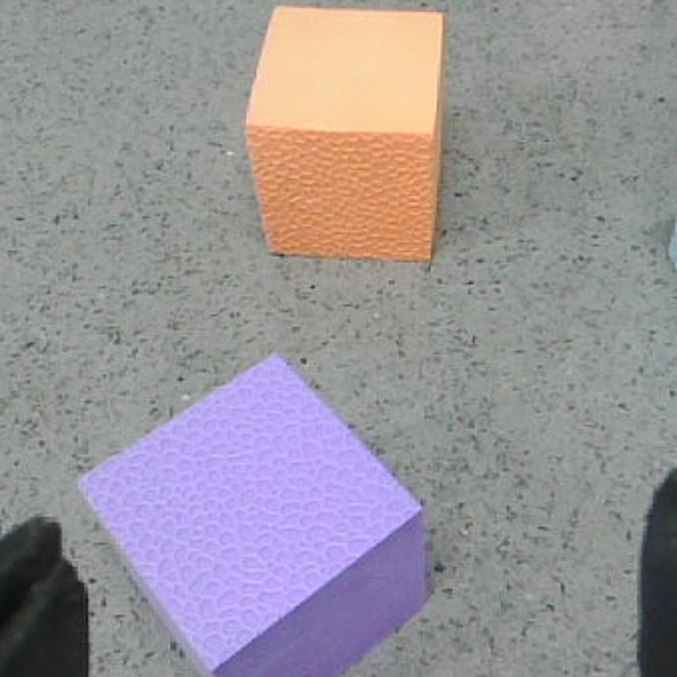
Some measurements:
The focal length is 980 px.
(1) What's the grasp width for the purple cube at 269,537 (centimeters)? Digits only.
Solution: 6.0
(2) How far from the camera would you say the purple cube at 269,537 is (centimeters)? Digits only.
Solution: 22.5
